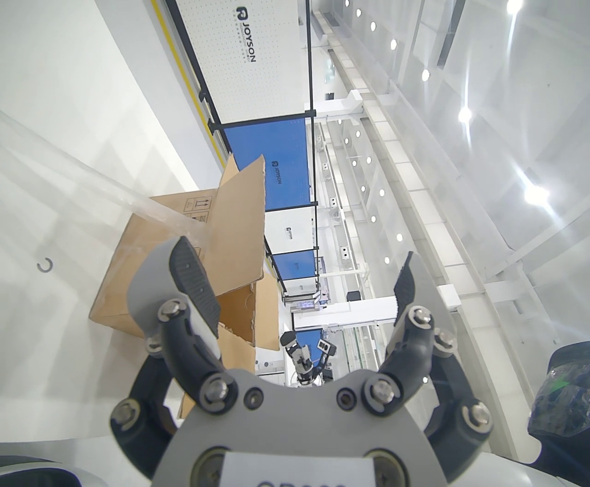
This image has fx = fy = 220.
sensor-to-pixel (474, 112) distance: 12 feet
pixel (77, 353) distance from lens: 1 foot
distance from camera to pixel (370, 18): 19 feet
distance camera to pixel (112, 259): 1 foot
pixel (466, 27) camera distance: 11 feet
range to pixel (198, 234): 1 foot
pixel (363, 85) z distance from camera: 21 feet
